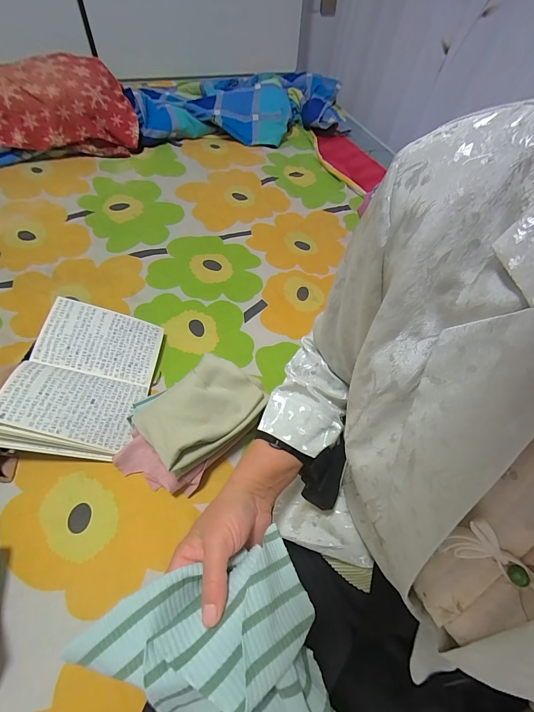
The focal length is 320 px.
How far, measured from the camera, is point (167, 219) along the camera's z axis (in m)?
0.956

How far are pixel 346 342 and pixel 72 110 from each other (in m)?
1.268

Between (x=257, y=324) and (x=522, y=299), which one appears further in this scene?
(x=257, y=324)

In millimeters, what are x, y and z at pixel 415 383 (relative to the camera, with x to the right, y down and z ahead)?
(98, 18, 207)

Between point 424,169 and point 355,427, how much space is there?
0.572 ft

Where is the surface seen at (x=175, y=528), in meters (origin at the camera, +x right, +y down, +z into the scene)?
(-0.146, 0.275, 0.501)

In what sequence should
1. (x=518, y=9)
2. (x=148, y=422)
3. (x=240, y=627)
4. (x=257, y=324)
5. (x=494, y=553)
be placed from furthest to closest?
(x=518, y=9) > (x=257, y=324) > (x=148, y=422) > (x=240, y=627) > (x=494, y=553)

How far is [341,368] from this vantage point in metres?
0.344

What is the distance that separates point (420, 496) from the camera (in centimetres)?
19.8

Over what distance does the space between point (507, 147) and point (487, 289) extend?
0.216 feet

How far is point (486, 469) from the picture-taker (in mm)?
161

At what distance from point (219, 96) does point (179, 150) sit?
0.311 metres

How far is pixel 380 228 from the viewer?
19.5 centimetres

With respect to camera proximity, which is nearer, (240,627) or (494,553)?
(494,553)

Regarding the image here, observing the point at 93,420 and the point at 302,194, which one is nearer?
the point at 93,420

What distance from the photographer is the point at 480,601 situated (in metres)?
0.200

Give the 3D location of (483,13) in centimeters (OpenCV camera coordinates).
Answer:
(69.7, -110.3, 101.5)

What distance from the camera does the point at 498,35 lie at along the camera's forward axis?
973mm

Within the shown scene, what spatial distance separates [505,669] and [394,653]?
0.225 metres

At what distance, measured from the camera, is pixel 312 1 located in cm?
137.1

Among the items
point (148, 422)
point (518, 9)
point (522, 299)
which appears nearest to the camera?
point (522, 299)

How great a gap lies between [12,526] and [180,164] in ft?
3.706

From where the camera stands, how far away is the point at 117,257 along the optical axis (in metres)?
0.836
